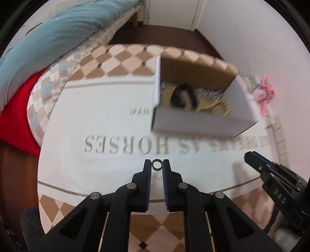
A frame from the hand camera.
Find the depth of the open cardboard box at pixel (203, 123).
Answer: Around 6.6in
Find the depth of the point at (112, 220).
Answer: Around 1.7in
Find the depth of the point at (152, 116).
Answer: Around 6.3in
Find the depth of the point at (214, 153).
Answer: Around 7.8in
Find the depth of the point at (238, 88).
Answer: Around 7.7in
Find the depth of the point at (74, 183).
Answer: Around 5.9in
